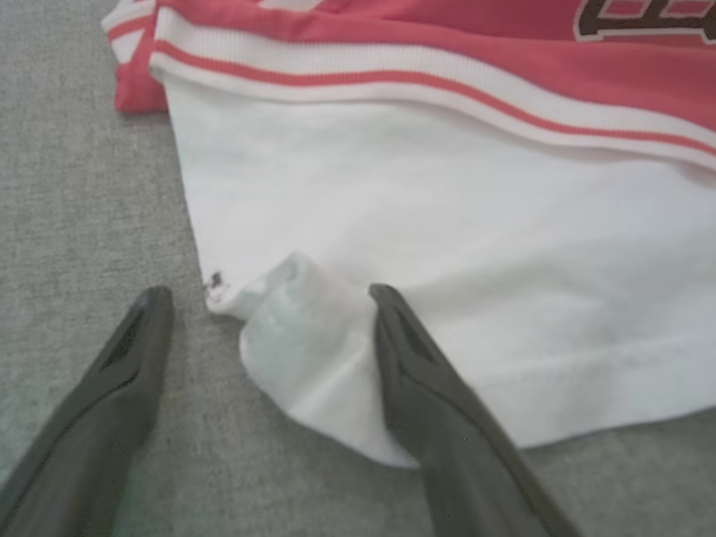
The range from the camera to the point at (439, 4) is 18 centimetres.
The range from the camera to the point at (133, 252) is 11 centimetres.
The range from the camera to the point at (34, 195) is 11 centimetres.
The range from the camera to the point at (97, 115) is 13 centimetres.
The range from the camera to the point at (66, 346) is 10 centimetres.
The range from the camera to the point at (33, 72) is 14 centimetres.
